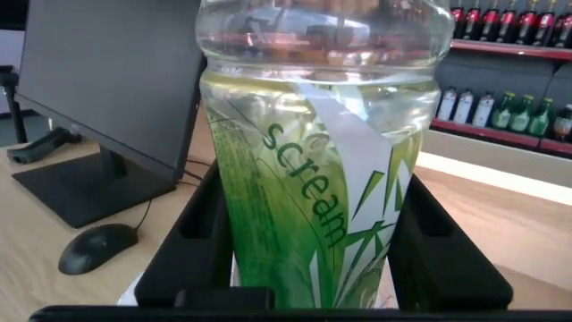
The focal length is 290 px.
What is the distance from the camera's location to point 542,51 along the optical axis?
1.358 metres

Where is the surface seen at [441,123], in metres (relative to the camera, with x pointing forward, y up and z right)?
(1.705, 0.228, 0.926)

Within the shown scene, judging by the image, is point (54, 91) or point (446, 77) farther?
point (446, 77)

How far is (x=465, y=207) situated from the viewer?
413mm

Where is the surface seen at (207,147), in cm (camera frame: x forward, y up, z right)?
(60.6, 3.2, -16.0)

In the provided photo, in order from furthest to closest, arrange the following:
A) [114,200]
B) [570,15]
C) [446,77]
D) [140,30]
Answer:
[446,77]
[570,15]
[114,200]
[140,30]

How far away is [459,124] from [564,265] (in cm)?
147.6

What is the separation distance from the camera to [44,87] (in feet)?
1.539

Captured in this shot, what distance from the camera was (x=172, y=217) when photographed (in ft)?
1.441

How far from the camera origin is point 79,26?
0.399 m

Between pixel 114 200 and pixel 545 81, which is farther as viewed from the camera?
pixel 545 81

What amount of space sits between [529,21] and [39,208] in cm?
196.8

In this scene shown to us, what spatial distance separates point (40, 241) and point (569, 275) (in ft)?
2.227

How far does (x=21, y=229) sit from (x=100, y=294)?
0.179 metres

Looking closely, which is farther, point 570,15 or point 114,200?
point 570,15

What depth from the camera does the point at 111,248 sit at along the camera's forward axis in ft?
1.119

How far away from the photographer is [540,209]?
1.215ft

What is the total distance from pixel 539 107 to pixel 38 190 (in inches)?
79.74

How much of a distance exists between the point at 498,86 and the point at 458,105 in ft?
0.818

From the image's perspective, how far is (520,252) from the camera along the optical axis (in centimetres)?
39.8

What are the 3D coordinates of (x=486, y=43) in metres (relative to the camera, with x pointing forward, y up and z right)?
(1.449, 0.601, 1.017)

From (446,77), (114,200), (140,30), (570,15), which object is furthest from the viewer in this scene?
(446,77)

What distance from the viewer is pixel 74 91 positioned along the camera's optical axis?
1.346ft
